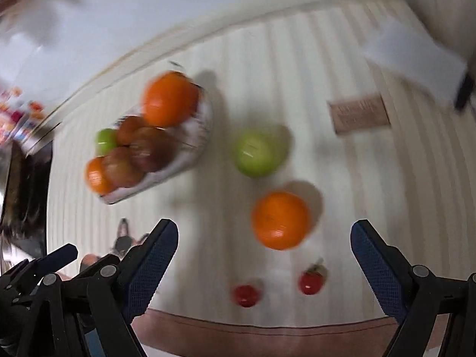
Question: I'm curious how wide the loose orange at <281, 219> is. No need to be exact.
Answer: Roughly 0.06 meters.

Question: Please compute the straight-line distance between the loose orange at <281, 219> and the loose green apple at <256, 153>. No need to be exact.
Answer: Roughly 0.07 meters.

